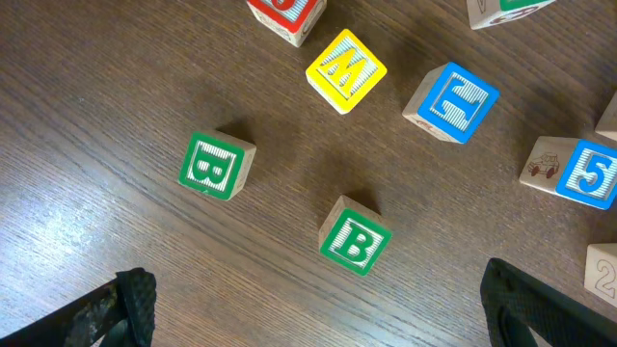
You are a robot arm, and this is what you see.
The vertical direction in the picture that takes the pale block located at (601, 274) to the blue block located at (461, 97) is up.
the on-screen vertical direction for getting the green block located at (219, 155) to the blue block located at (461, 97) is up
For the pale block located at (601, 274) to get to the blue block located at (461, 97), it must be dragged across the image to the left.
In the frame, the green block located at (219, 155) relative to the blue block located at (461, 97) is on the left.
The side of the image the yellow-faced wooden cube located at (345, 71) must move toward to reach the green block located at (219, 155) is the left.
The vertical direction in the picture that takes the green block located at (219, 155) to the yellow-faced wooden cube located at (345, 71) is up.
